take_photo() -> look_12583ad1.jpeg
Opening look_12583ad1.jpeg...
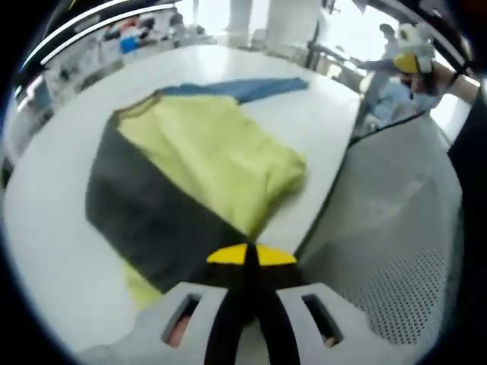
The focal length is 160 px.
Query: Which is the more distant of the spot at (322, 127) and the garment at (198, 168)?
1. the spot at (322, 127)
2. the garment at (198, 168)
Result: 1
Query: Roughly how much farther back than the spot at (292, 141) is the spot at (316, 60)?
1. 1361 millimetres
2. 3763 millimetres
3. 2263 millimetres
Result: 1
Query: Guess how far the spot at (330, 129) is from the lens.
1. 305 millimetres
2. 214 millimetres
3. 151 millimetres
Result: 1
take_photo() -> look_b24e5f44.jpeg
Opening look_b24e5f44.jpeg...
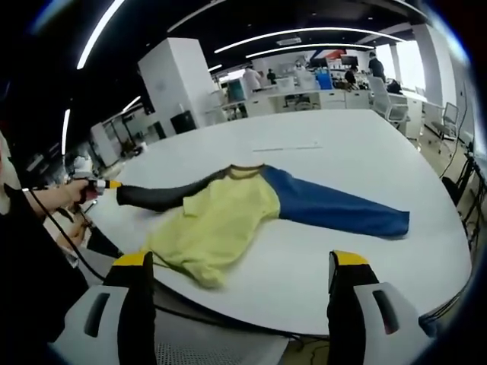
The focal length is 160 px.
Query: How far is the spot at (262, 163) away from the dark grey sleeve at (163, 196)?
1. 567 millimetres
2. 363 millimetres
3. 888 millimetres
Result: 2
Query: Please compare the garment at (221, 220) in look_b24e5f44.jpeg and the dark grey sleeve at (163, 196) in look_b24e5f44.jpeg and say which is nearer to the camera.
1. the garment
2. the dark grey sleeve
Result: 1
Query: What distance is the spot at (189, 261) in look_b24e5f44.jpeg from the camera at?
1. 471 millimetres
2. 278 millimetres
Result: 2
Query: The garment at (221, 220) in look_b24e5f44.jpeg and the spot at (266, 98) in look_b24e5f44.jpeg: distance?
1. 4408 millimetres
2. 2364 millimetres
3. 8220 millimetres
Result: 2
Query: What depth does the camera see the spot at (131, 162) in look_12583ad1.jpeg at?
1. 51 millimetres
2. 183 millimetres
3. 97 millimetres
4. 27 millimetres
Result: 2
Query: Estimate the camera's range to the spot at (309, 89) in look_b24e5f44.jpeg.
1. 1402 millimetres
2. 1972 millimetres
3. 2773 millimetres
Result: 2
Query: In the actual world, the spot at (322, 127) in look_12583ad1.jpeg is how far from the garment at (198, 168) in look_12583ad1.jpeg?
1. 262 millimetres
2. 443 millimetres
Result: 1
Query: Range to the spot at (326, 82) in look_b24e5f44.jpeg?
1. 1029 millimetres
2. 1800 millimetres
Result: 2
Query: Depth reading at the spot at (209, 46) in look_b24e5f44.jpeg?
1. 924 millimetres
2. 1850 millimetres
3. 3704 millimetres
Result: 3
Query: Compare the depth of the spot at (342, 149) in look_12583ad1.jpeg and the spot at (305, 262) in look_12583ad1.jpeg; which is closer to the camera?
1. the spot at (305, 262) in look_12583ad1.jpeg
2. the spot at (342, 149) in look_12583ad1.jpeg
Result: 1
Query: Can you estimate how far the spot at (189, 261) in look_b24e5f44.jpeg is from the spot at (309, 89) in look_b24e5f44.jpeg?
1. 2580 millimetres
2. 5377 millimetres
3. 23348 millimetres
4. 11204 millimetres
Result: 1
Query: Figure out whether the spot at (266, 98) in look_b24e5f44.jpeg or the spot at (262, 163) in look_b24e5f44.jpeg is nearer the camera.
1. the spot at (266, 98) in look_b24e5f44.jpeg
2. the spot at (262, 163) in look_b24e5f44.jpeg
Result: 2
